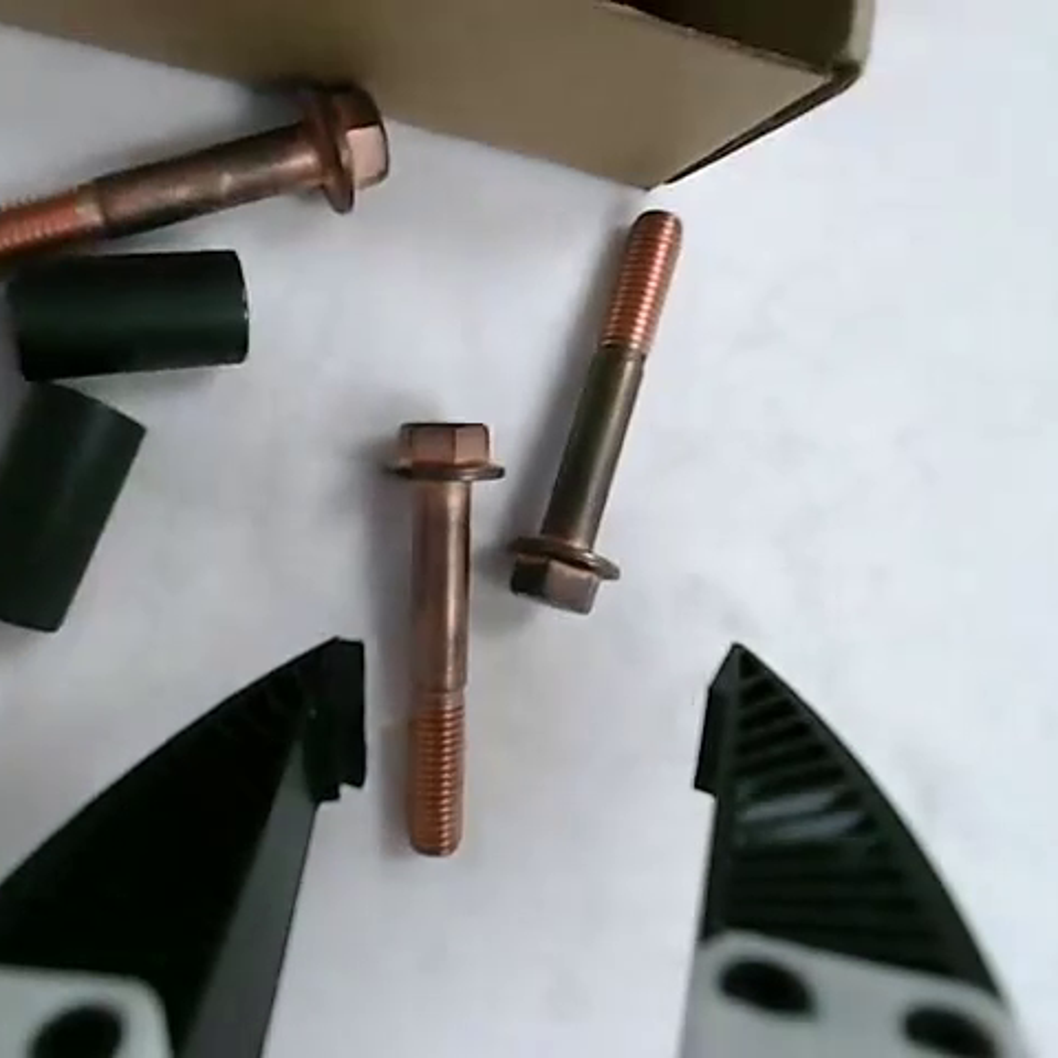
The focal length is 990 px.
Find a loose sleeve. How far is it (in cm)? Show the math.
Position in the image: (126, 314)
Endpoints: (16, 323), (247, 303)
Size in the image = √((247 - 16)² + (323 - 303)²) = 232 px
True size ≈ 3.5 cm
Depth = focal length × true size / size in the image = 990 × 3.5 / 232 = 14.9 cm
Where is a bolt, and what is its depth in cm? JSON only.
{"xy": [437, 629], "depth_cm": 17.6}
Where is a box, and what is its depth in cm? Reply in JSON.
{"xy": [591, 67], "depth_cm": 15.4}
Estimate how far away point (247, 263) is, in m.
0.178
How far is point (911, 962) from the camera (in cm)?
7.6
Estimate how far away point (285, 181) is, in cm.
17.2
